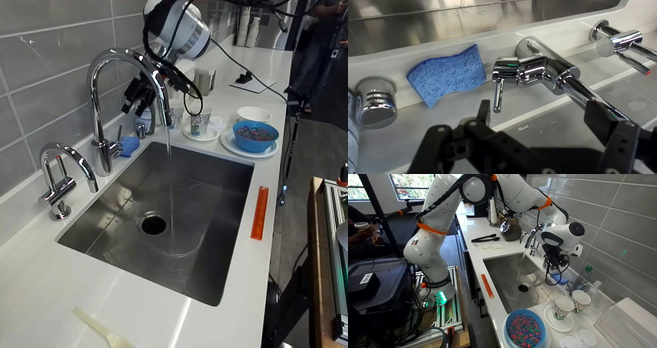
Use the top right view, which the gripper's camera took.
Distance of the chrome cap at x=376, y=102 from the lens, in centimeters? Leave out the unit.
20
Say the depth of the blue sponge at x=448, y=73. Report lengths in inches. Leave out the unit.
10
